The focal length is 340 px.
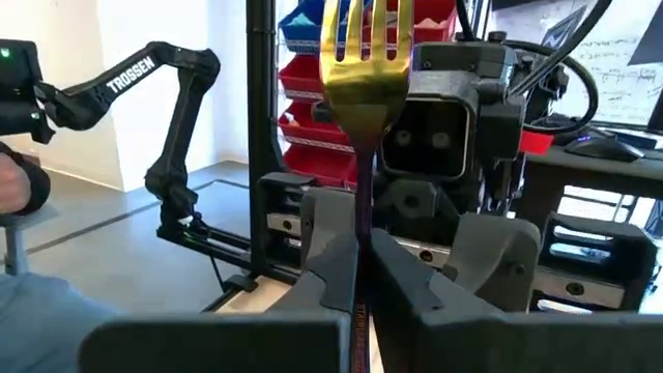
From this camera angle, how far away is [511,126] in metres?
0.154

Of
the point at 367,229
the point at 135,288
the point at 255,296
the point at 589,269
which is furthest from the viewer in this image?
the point at 135,288

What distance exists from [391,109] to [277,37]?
460 mm

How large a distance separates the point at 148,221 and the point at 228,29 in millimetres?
1821

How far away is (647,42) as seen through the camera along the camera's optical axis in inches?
35.65

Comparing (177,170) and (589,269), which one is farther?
(177,170)

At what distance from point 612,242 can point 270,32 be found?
46.4cm

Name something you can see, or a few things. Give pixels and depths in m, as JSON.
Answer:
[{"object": "fork", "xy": [362, 62], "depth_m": 0.087}]

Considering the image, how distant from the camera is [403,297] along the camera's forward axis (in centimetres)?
6.5

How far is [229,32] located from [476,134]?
3.298m

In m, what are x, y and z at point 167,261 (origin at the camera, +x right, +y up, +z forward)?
(-0.917, -0.414, 1.858)

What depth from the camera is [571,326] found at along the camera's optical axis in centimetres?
3.4

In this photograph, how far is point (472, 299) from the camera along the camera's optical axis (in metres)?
0.062

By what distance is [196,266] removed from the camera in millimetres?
1833

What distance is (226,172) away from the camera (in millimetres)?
3263

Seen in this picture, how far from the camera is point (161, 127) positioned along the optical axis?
109.85 inches

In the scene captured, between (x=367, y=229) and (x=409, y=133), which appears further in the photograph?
(x=409, y=133)

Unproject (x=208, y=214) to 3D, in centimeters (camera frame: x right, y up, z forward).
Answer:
(-88.8, -19.9, 241.4)
